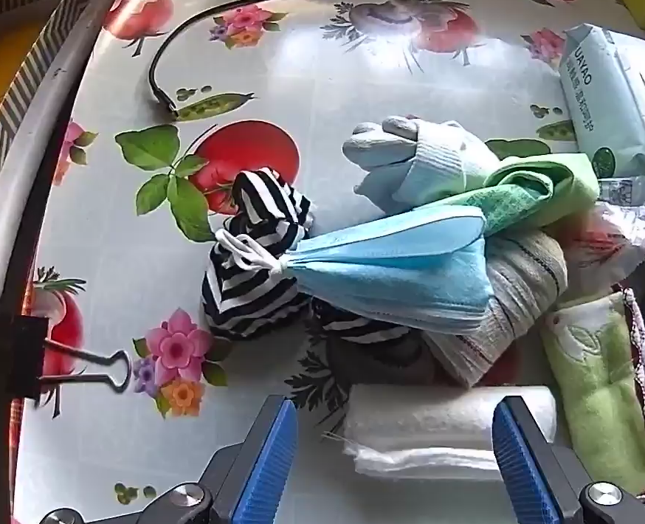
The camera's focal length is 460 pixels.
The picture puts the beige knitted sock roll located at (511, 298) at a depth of 7.5 in.
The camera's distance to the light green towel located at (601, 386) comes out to 7.4 in.
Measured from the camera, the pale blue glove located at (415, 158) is 8.0 in away.
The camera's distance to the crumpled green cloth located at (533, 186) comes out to 7.5 in.
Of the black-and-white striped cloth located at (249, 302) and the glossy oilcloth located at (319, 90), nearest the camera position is the black-and-white striped cloth.
